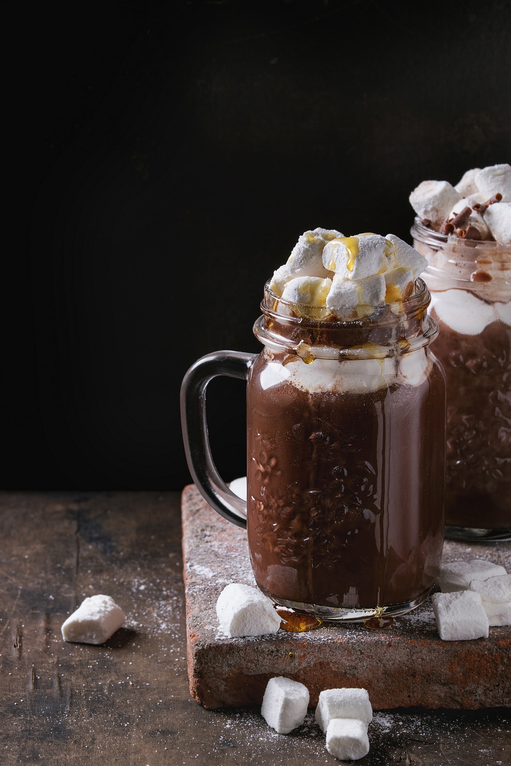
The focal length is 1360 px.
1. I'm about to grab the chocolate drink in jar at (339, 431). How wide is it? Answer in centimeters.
about 10.3 cm
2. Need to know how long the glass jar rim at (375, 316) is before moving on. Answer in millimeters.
about 64 mm
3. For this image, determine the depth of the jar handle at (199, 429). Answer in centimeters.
about 60.2 cm
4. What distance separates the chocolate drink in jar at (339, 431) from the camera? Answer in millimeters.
about 535 mm
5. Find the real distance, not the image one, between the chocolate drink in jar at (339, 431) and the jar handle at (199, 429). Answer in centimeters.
about 8.9 cm
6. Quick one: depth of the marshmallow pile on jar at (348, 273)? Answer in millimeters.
about 522 mm
